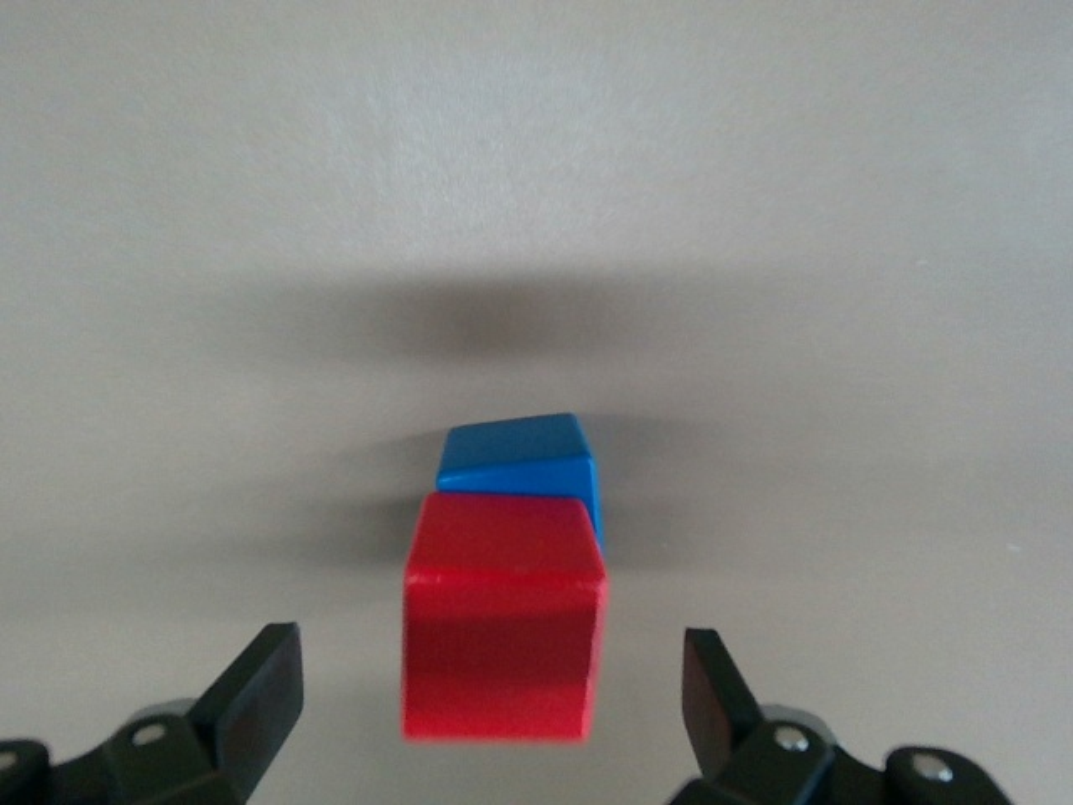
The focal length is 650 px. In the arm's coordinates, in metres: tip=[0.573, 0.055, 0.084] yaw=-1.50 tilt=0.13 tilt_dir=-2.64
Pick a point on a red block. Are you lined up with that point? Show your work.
Red block: pixel (503, 616)
Going straight down, the gripper lands at: (498, 641)
Error right in the image: about 0.002 m
Error up in the image: about 0.012 m
Image right, in the arm's axes = (cos(yaw), sin(yaw)) = (cos(-1.50), sin(-1.50)) = (0.071, -0.997)
Image up, in the arm's axes = (-sin(yaw), cos(yaw)) = (0.997, 0.071)
Move = error right * image right + error up * image up = 0.002 * (0.071, -0.997) + 0.012 * (0.997, 0.071) = (0.012, -0.001) m
Goal = tip + move = (0.573, 0.055) + (0.012, -0.001) = (0.585, 0.054) m
Distance to move = sqrt(0.012^2 + (-0.001)^2) = 0.012 m
Lined up (within 0.02 m)? 0.012 < 0.02, so yes
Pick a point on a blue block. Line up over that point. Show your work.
Blue block: pixel (523, 455)
Going straight down, the gripper lands at: (498, 641)
Error right in the image: about 0.009 m
Error up in the image: about 0.031 m
Image right, in the arm's axes = (cos(yaw), sin(yaw)) = (cos(-1.50), sin(-1.50)) = (0.071, -0.997)
Image up, in the arm's axes = (-sin(yaw), cos(yaw)) = (0.997, 0.071)
Move = error right * image right + error up * image up = 0.009 * (0.071, -0.997) + 0.031 * (0.997, 0.071) = (0.032, -0.007) m
Goal = tip + move = (0.573, 0.055) + (0.032, -0.007) = (0.605, 0.048) m
Distance to move = sqrt(0.032^2 + (-0.007)^2) = 0.033 m
Lined up to begin with (within 0.02 m)? 0.033 >= 0.02, so no
